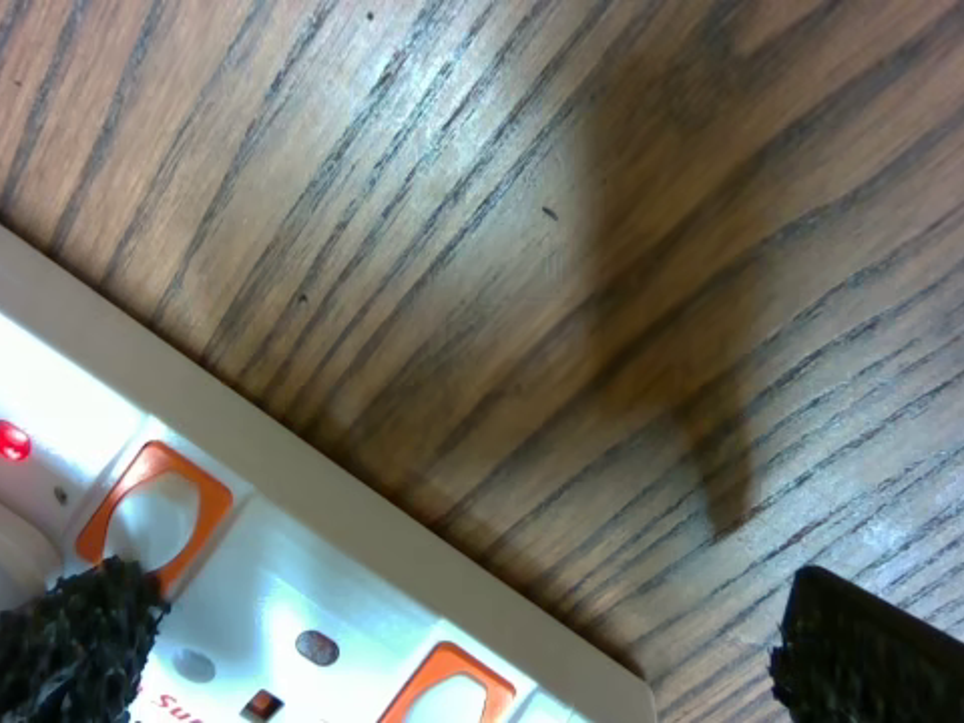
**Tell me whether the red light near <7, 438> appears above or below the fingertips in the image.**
above

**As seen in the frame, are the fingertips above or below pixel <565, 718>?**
above

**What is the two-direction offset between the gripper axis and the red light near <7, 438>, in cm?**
6.8 to the left, then 2.1 up

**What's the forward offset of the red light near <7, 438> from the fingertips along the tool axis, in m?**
0.009

